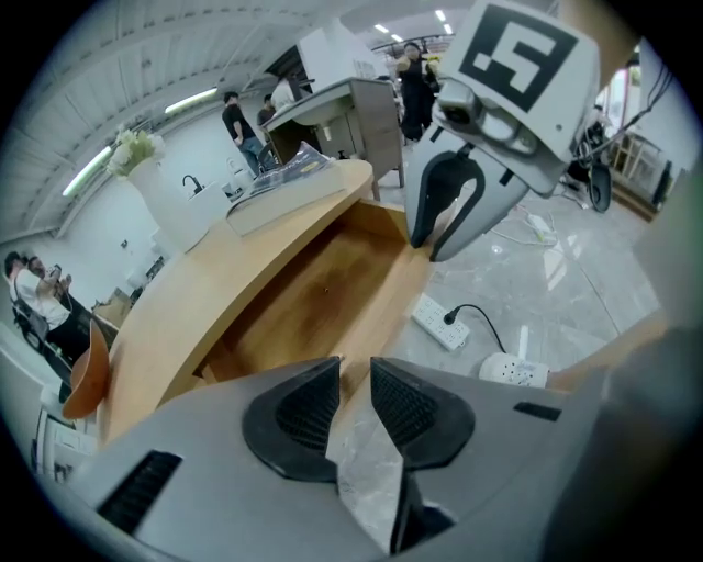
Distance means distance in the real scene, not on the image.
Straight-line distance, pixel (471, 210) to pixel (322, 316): 209 mm.
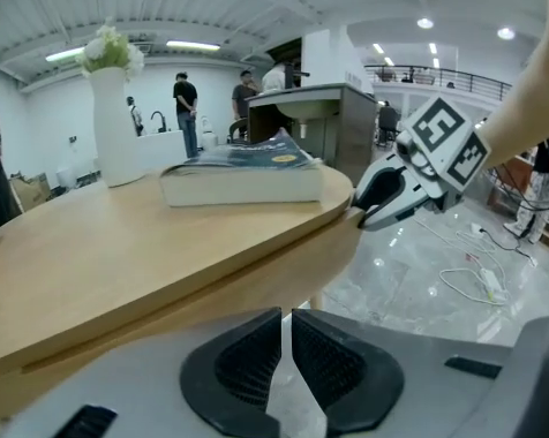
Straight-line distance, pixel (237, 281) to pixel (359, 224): 186 mm.
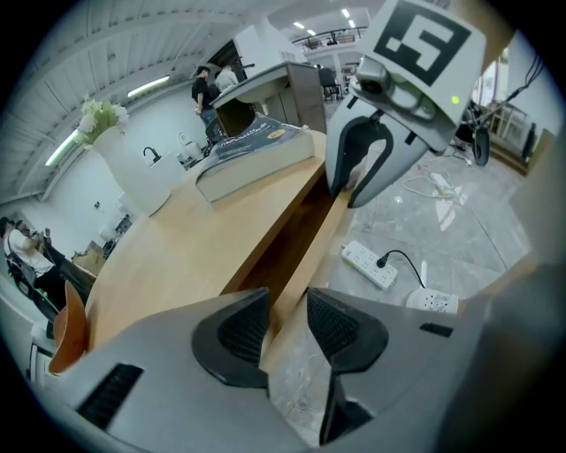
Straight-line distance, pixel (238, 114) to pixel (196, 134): 3843 mm.
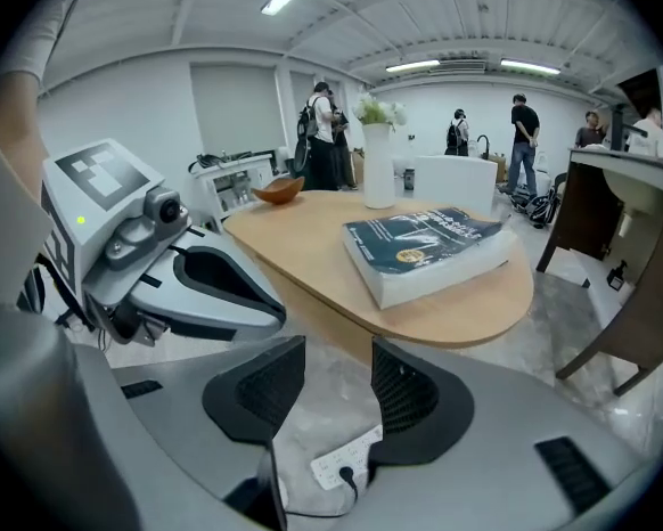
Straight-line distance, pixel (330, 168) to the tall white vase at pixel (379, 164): 2131 mm.
